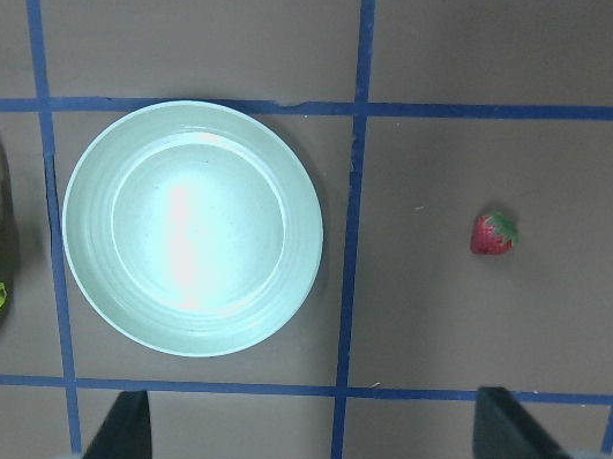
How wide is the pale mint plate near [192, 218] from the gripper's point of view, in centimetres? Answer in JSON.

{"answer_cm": 19.6}

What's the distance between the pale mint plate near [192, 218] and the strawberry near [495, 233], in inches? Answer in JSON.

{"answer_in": 9.0}

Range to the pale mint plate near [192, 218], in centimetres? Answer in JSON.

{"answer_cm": 42.2}

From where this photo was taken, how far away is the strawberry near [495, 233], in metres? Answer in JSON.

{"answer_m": 0.395}

